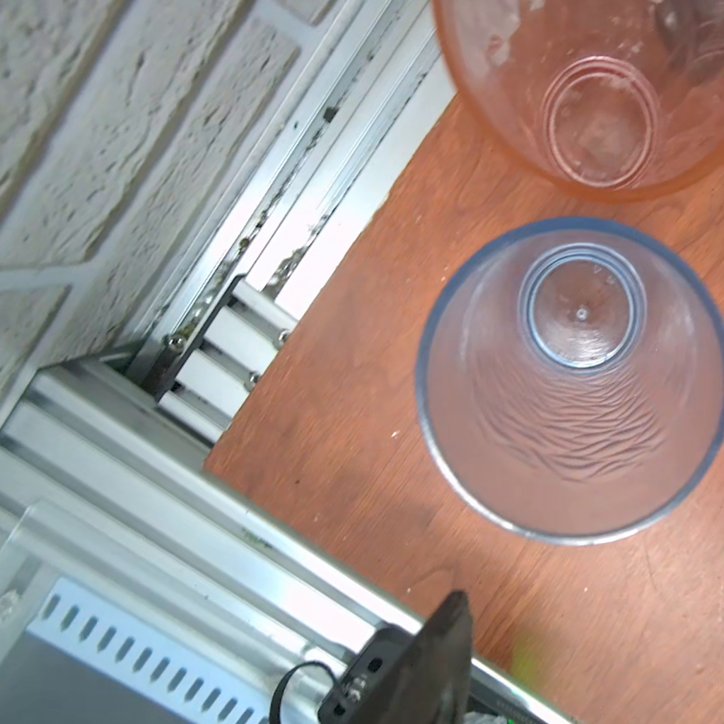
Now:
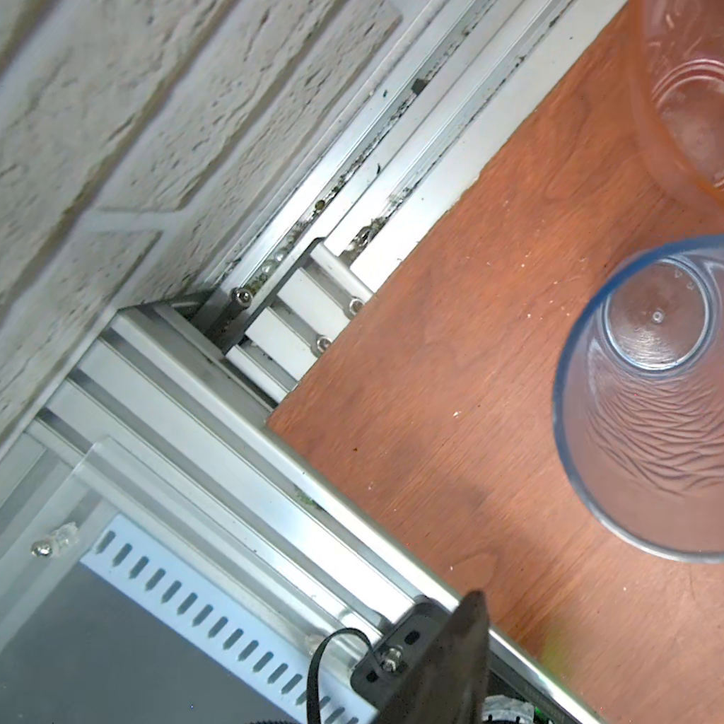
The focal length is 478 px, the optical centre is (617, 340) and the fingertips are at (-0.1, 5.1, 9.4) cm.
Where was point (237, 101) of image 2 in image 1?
[129, 146]
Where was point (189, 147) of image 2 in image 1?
[83, 197]
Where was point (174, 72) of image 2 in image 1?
[47, 124]
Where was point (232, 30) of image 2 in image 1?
[106, 76]
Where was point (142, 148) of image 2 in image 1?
[28, 203]
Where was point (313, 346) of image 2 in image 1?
[246, 383]
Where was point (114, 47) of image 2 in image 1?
out of view
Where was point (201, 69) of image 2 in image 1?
[79, 118]
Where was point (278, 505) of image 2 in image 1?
[226, 547]
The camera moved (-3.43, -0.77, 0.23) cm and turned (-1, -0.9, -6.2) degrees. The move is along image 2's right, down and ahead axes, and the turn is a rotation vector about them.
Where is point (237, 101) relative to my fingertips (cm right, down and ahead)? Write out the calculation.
Same point in image 1: (129, 146)
Lens distortion: small
With the camera's turn undone = (129, 146) rotated by (1, 0.9, 6.2) degrees = (164, 88)
Parallax in x = 164 - 237 = -73 px
Pixels from centre = 164 - 617 = -453 px
Depth = (focal length * move right - pixels from centre * move ahead) / parallax = (478 * (-3.43) - (-453) * 0.23) / (-73) = (-1639.54 - (-104.19)) / (-73) = -1535.35 / (-73) = 21.0 cm
Right of the camera ~ -16.7 cm
Down from the camera ~ -9.9 cm
Offset = (right, down, depth) - fingertips = (-16.7, -9.9, 21.0) - (-0.1, 5.1, 9.4) = (-16.6, -15.0, 11.6) cm
Between the fingers? no
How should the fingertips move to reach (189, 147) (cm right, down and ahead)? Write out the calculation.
Same point in image 1: (83, 197)
Lens distortion: small
With the camera's turn undone = (83, 197) rotated by (1, 0.9, 6.2) degrees = (115, 134)
Parallax in x = 115 - 189 = -74 px
Pixels from centre = 115 - 617 = -502 px
Depth = (focal length * move right - pixels from centre * move ahead) / parallax = (478 * (-3.43) - (-502) * 0.23) / (-74) = (-1639.54 - (-115.46)) / (-74) = -1524.08 / (-74) = 20.6 cm
Right of the camera ~ -18.5 cm
Down from the camera ~ -7.8 cm
Offset = (right, down, depth) - fingertips = (-18.5, -7.8, 20.6) - (-0.1, 5.1, 9.4) = (-18.4, -12.9, 11.2) cm
Between the fingers? no
